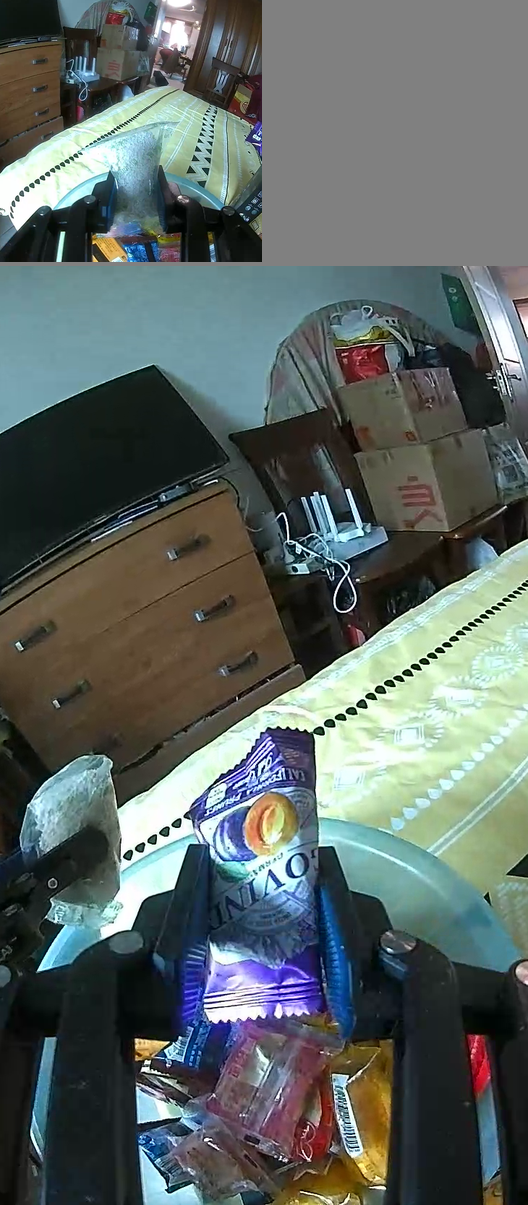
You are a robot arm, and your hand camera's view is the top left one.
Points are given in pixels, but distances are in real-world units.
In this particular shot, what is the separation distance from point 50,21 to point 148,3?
189.9 centimetres

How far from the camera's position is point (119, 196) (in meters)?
0.093

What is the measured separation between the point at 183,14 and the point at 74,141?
4.783m

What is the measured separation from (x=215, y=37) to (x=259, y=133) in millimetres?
2077

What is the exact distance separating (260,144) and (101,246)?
233mm

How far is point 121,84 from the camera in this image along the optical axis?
1.529m

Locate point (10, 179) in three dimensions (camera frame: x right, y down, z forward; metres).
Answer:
(-0.318, 0.124, 0.293)

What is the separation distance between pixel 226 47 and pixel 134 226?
217.0cm

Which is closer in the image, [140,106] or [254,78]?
[140,106]

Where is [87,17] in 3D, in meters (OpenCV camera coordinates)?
(-0.446, -1.166, 1.201)

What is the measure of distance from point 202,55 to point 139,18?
3.735ft

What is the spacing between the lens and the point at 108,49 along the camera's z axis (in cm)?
136.7

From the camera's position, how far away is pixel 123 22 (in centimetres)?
138.5

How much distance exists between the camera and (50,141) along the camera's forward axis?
45.4cm

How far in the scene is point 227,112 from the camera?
3.675ft

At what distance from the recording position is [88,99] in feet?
4.016

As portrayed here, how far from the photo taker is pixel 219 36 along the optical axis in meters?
1.445

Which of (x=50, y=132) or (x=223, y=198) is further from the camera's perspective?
(x=50, y=132)

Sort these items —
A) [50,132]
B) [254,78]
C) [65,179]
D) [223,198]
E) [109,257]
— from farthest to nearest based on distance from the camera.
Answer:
1. [254,78]
2. [50,132]
3. [223,198]
4. [65,179]
5. [109,257]

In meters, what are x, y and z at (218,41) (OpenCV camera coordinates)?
(1.123, -1.174, 1.490)

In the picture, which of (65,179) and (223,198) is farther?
(223,198)

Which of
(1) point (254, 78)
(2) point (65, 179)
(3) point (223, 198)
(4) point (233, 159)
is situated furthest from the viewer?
(1) point (254, 78)

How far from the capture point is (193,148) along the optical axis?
0.588 meters
